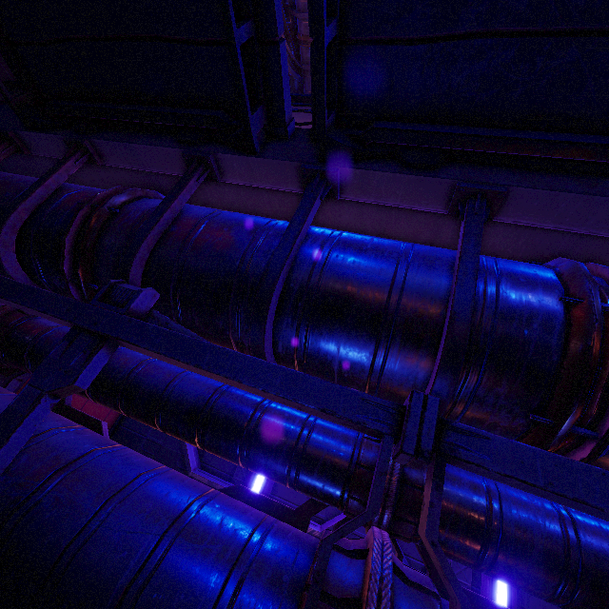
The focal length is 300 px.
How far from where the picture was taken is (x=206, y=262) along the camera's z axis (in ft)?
10.0

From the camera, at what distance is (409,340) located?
2.48 metres

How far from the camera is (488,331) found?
2.32m

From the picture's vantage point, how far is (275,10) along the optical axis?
8.80 feet

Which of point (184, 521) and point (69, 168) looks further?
point (69, 168)

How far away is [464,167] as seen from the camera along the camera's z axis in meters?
2.83

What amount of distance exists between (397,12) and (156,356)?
327 cm

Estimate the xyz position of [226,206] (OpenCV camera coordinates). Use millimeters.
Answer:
(-1080, -1372, 4242)

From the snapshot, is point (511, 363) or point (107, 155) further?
point (107, 155)

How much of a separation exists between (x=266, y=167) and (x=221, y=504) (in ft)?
10.6

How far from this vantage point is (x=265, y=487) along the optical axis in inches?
299

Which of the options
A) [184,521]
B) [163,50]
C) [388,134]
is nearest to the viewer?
[184,521]

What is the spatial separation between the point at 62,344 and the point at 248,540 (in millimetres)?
1996

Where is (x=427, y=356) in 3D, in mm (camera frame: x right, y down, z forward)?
(990, 417, 2447)

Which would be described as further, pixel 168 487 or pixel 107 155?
pixel 107 155

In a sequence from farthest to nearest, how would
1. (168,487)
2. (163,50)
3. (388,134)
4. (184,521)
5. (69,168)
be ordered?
(69,168) → (163,50) → (388,134) → (168,487) → (184,521)

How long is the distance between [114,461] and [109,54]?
4334 mm

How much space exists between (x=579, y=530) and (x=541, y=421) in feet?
2.70

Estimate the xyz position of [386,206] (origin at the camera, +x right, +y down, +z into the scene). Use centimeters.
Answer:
(90, -107, 333)

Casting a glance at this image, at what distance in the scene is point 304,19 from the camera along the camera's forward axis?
22516 millimetres

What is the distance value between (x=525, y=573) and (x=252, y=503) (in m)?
2.44

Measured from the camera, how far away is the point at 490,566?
2.24 metres

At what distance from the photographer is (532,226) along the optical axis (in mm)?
2930
